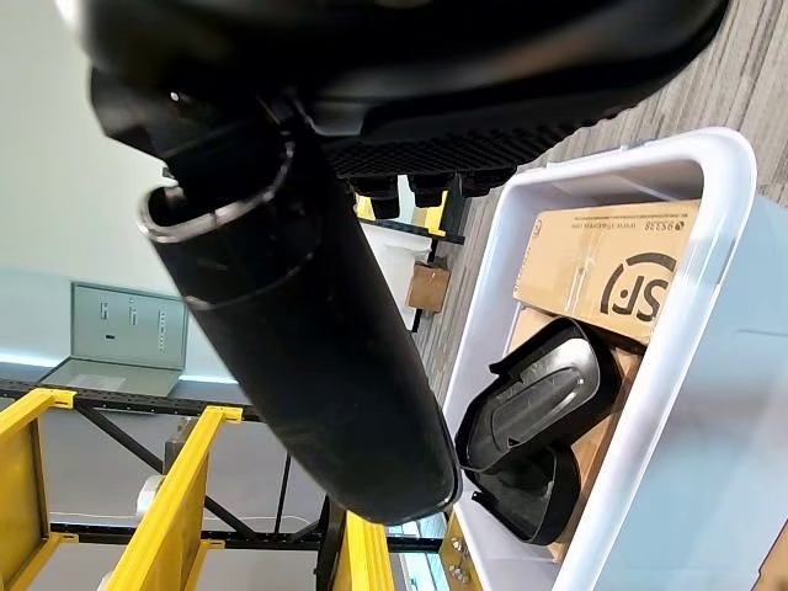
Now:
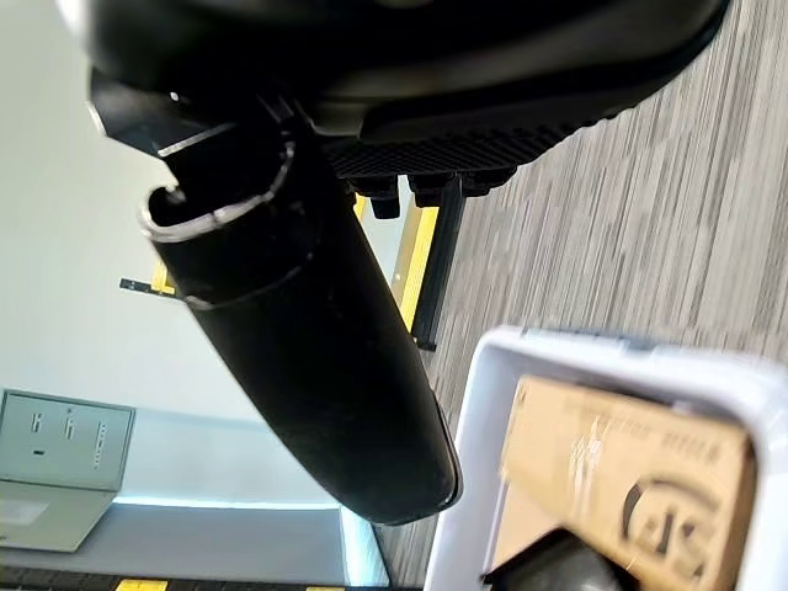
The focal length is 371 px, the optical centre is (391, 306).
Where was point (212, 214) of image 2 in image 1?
on the gripper
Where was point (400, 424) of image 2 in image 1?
on the gripper
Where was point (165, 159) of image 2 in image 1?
on the gripper
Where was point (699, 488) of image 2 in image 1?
[666, 253]
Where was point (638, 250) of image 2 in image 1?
[673, 113]
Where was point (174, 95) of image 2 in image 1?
on the gripper
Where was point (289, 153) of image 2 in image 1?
on the gripper
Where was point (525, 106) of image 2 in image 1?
on the gripper
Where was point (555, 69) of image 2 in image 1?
on the gripper
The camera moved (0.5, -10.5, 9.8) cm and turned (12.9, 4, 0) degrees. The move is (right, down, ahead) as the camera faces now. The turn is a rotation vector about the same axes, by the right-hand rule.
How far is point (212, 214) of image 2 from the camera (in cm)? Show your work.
In image 1: it moves with the camera, so can't triangulate
Depth ≈ 5.0 cm
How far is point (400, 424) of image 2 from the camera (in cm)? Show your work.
In image 1: it moves with the camera, so can't triangulate
Depth ≈ 7.7 cm
